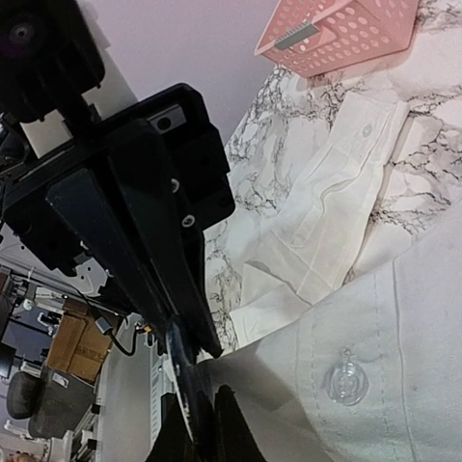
The axial distance from the jaws to the pink basket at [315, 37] is 28.9 centimetres.
In the left-right direction, the pink basket is displaced from the claw by 12.3 centimetres to the right.
